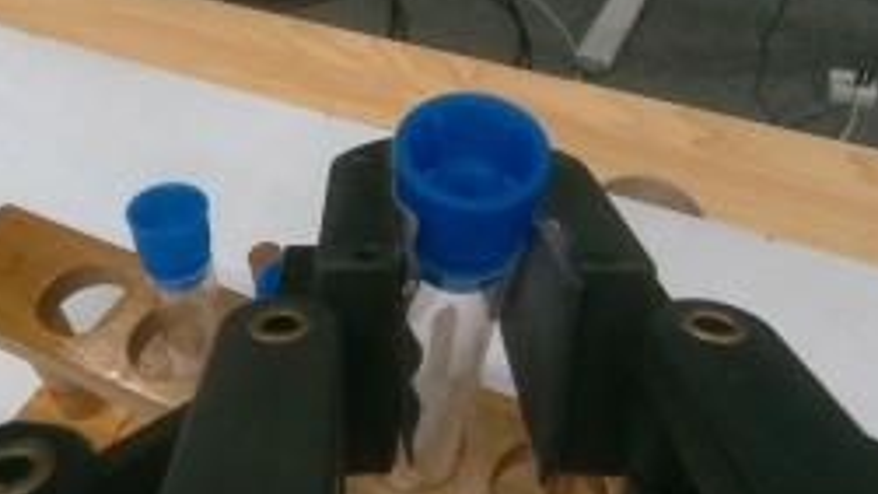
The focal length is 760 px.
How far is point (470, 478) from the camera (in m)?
0.15
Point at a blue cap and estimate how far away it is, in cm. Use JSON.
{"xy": [473, 152], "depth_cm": 7.8}
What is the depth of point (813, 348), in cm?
26.3
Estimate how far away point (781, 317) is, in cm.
27.3
